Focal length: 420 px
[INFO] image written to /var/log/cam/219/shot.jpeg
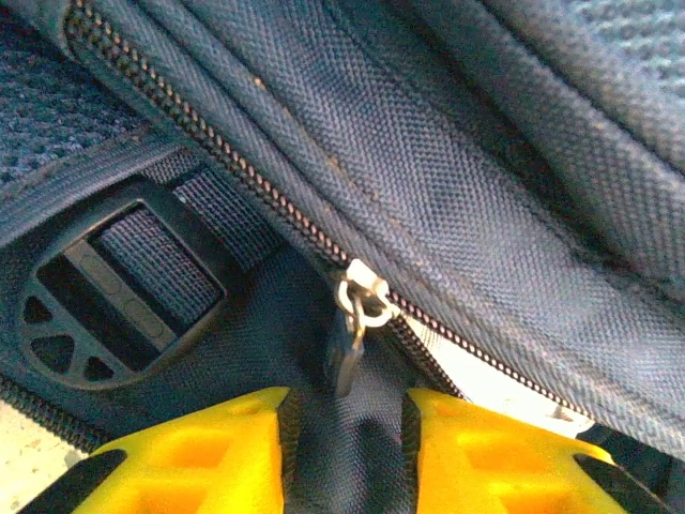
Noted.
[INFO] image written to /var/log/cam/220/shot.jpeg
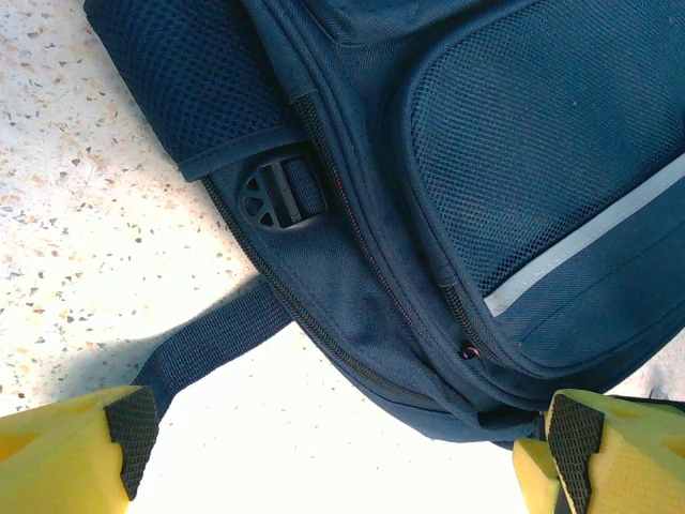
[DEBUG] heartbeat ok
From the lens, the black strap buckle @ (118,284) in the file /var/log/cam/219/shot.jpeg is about 8 centimetres away.
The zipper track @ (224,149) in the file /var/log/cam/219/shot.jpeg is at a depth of 7 centimetres.
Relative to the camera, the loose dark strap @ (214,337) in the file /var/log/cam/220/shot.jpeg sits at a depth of 19 centimetres.
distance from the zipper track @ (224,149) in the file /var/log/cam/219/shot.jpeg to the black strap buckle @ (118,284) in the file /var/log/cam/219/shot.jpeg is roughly 3 centimetres
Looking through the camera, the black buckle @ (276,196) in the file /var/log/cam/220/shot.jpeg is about 16 centimetres away.
